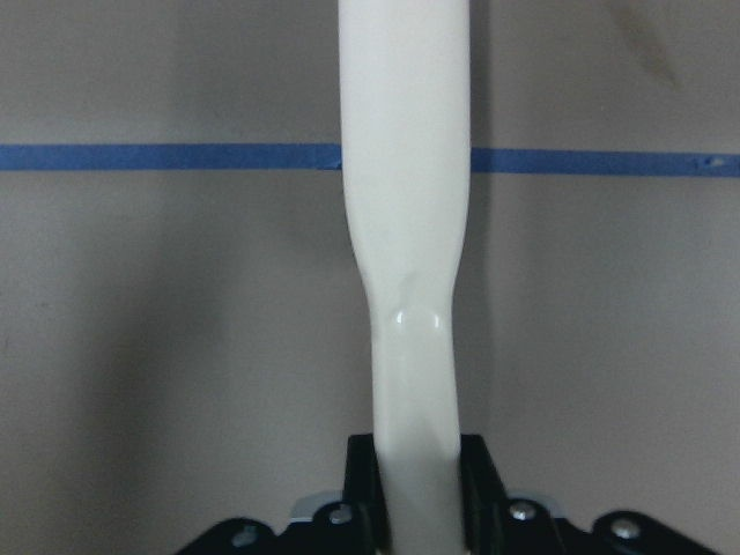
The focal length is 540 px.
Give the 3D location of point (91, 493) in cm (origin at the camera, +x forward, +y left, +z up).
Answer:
(22.5, 11.8, -9.0)

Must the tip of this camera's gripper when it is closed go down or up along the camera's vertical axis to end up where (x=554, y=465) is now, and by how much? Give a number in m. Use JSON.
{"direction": "down", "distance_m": 0.025}

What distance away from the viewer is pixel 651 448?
242 mm

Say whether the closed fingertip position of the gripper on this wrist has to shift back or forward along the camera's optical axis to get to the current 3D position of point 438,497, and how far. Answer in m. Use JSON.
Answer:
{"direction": "back", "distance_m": 0.018}

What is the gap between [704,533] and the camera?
0.816ft

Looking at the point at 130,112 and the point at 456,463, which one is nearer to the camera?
the point at 456,463

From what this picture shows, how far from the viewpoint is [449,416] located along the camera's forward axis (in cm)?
14.7

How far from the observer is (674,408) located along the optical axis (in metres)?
0.241

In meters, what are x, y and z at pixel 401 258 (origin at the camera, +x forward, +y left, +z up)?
(0.151, -0.008, 0.006)

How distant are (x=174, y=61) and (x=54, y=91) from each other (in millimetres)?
47

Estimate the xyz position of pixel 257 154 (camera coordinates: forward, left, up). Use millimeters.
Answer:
(213, 46, 50)

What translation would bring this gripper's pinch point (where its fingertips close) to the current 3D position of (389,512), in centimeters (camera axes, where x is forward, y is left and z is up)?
(-2.0, 0.8, -0.4)

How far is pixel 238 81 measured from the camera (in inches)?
8.25

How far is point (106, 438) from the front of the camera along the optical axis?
0.223m

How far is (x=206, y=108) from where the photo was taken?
0.688 ft

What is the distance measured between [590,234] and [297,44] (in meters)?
0.143

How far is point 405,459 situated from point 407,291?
4.5 centimetres

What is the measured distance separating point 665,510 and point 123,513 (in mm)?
242

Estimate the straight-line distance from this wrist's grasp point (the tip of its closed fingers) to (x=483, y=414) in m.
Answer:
0.082

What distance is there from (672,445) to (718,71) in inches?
6.47

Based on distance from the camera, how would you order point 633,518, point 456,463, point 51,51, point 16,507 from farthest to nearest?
point 16,507
point 51,51
point 456,463
point 633,518

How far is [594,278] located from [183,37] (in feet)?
0.635

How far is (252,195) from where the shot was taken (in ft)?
0.706

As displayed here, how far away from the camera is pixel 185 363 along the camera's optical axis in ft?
0.726

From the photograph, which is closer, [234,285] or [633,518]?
[633,518]

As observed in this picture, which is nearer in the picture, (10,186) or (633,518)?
(633,518)

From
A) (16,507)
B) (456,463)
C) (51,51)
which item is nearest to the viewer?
(456,463)
